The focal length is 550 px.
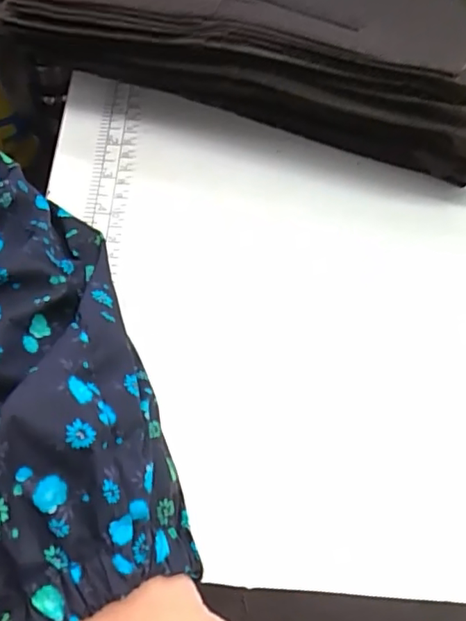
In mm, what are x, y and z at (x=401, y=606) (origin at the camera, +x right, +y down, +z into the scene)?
(69, 124, 233)

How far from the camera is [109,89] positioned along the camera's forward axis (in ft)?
1.13

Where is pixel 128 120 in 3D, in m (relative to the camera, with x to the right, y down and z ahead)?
(-0.066, -0.118, 0.342)

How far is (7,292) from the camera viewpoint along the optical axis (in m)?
0.20

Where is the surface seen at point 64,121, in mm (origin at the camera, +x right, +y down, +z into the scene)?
(-106, -118, 340)

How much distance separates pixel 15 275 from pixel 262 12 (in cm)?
21.9

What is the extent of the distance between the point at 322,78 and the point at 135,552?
252 millimetres

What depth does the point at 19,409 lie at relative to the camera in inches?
6.05

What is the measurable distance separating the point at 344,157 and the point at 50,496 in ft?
0.86

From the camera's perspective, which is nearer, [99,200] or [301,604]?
[301,604]

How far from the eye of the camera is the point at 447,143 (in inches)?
12.23

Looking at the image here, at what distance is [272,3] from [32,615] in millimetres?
329

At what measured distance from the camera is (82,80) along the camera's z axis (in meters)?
0.34

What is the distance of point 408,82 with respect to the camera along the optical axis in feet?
0.98

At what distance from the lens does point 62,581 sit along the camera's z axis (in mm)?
154

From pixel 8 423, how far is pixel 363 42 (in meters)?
0.29

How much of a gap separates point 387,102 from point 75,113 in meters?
0.18

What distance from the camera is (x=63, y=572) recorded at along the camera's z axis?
0.15 m

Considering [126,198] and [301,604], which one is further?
[126,198]

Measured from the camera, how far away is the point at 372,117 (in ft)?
1.00
